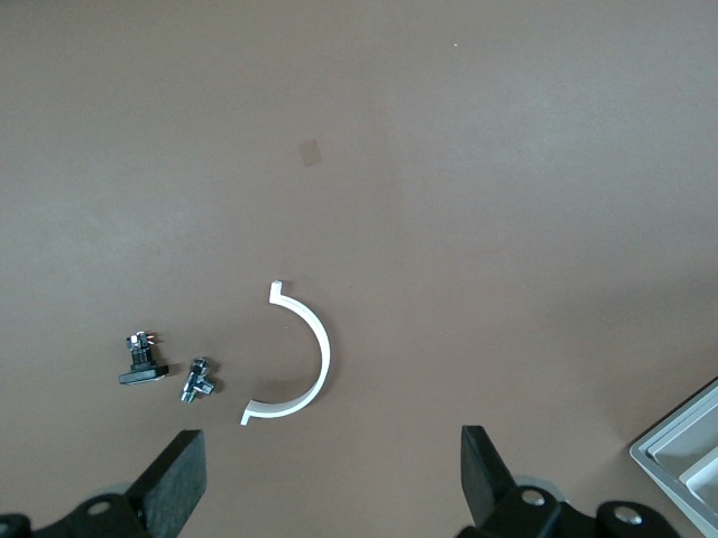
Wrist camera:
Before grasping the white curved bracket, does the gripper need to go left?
Yes.
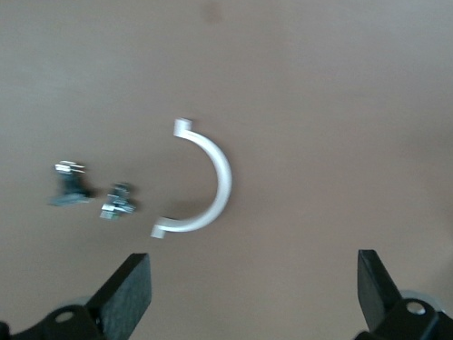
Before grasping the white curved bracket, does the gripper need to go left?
Yes.
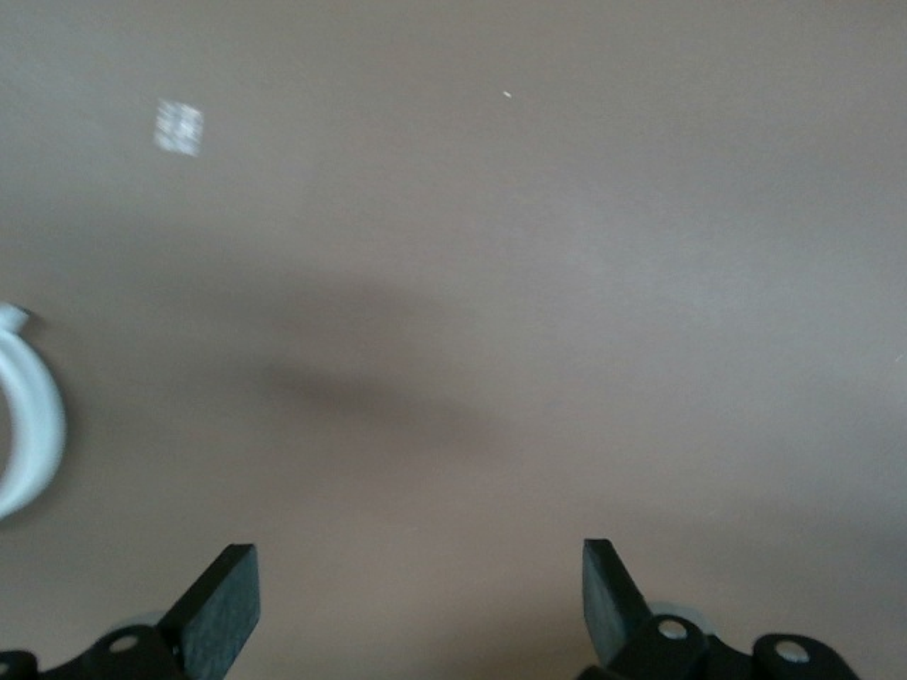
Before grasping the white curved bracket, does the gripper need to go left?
Yes.
